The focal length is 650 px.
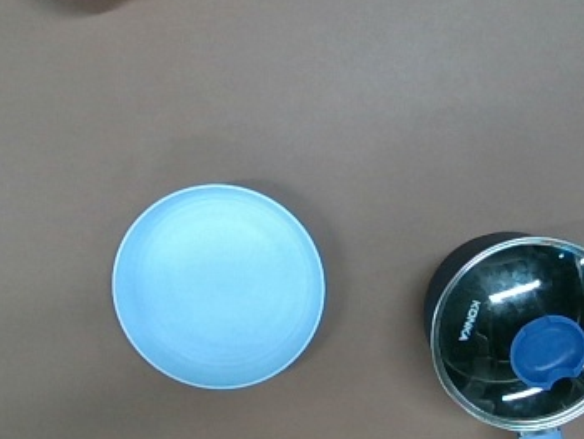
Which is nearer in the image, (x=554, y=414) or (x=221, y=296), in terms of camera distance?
(x=554, y=414)

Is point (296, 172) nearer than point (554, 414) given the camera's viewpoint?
No

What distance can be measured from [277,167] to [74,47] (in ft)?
0.718

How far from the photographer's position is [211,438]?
0.642 metres

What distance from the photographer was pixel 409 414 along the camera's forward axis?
63.0 centimetres

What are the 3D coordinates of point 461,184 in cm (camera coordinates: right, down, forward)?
(16.1, -3.3, 61.3)

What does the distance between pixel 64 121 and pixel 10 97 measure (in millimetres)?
54

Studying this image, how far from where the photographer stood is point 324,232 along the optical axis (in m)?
0.625

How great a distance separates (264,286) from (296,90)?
0.188 meters

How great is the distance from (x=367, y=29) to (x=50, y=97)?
11.95 inches

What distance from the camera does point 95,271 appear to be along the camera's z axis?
0.639 metres

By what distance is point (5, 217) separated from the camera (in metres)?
0.636

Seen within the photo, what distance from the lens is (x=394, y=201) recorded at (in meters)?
0.618

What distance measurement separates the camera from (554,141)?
60.2cm

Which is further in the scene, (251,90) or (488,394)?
(251,90)

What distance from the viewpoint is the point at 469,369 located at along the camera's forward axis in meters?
0.509

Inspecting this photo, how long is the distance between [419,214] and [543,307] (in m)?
0.160

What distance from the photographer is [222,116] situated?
0.619 m

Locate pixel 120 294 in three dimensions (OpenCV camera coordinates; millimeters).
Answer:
(-162, 72, 618)

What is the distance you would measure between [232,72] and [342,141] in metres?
0.121

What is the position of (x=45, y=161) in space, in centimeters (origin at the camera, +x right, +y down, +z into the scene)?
(-23.5, -5.5, 63.1)
